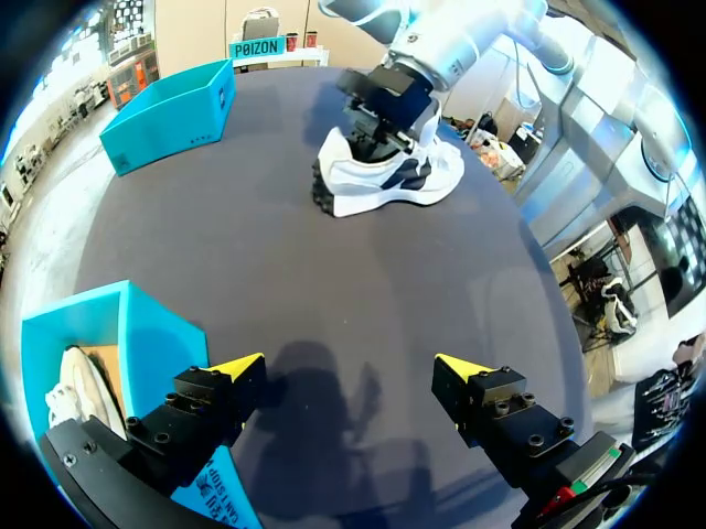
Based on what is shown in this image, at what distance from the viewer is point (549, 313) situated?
0.321m

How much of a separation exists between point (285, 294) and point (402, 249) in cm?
17.2

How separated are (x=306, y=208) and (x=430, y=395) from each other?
30.5 cm

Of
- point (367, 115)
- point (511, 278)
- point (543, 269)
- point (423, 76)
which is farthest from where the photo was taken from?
point (543, 269)

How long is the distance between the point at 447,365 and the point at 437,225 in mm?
314

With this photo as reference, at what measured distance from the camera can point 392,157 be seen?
0.293 m

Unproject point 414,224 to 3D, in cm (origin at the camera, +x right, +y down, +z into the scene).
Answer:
(9.9, -7.1, 35.4)

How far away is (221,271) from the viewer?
0.268 m

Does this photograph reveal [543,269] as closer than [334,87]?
Yes

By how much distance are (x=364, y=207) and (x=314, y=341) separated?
20.4 cm

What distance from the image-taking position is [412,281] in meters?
0.305

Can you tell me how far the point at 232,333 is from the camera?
0.237 meters

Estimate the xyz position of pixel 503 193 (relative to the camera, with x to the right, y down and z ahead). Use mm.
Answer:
(371, -186, 460)

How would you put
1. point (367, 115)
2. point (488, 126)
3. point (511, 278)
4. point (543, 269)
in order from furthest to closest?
point (488, 126)
point (543, 269)
point (511, 278)
point (367, 115)

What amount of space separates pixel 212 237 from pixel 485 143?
2635mm

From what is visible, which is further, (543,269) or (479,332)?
(543,269)

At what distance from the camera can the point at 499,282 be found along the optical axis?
12.99 inches

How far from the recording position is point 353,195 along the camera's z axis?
0.322 meters

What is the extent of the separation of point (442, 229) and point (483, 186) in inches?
8.61

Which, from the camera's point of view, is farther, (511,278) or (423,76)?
(511,278)

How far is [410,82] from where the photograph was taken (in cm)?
19.5

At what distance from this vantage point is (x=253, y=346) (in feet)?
0.770

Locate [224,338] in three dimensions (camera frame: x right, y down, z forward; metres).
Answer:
(-0.146, 0.080, 0.232)
